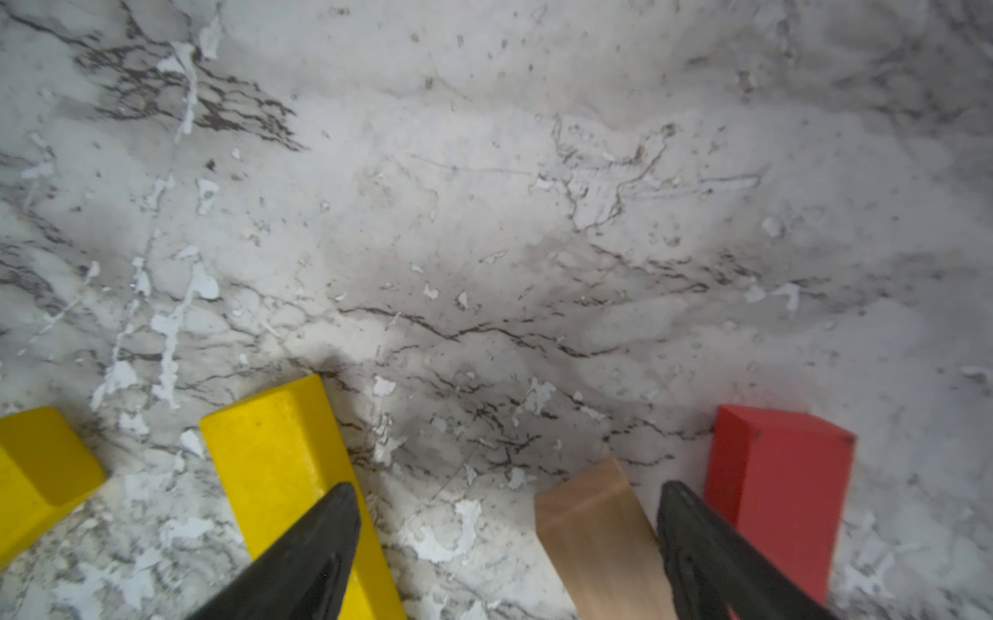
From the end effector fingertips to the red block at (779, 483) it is 7.6 centimeters.
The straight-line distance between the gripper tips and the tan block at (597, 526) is 2.7 centimeters.
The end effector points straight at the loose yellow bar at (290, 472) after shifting 5.7 centimeters left and 0.8 centimeters up.
